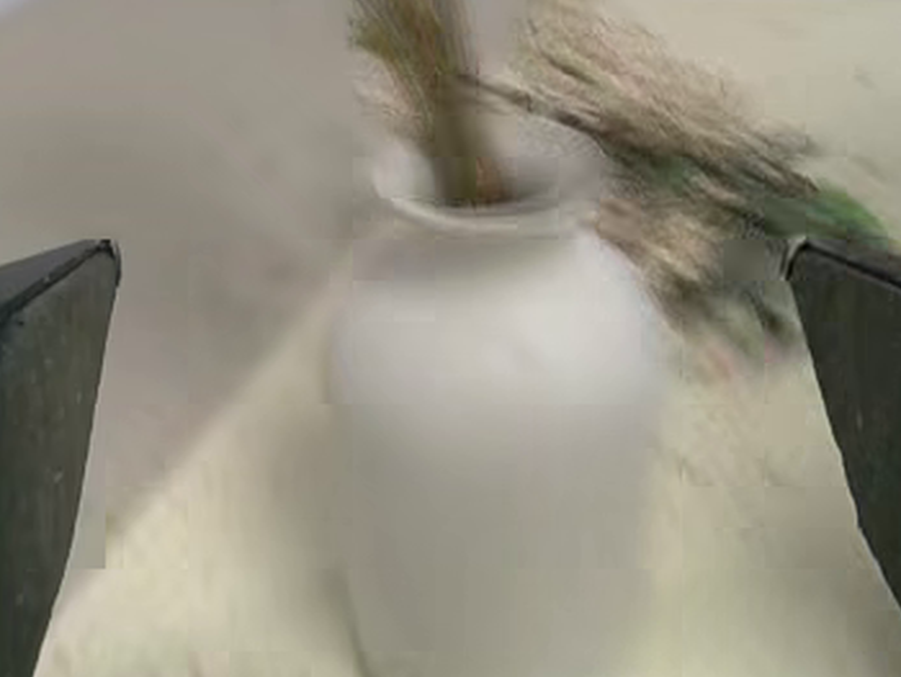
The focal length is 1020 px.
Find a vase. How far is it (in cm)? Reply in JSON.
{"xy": [498, 371], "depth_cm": 18.5}
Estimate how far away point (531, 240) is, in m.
0.189
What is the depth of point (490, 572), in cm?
19.9
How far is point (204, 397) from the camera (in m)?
0.357
